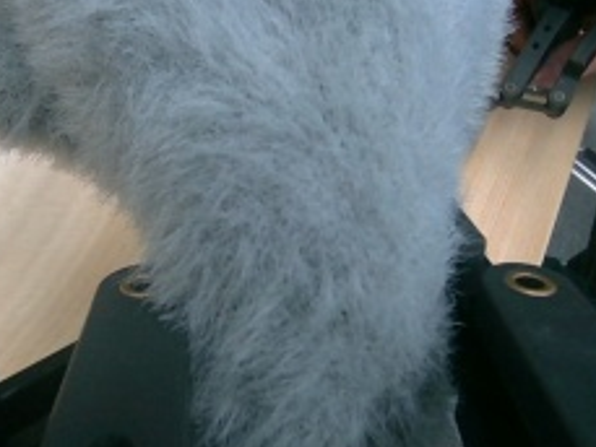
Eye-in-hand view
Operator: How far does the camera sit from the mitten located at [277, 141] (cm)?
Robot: The mitten located at [277, 141] sits about 7 centimetres away.
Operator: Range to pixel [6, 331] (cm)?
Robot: It's roughly 20 centimetres from the lens.
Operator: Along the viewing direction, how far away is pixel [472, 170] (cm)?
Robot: It's about 32 centimetres away.
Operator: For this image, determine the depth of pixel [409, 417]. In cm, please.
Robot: About 7 centimetres.
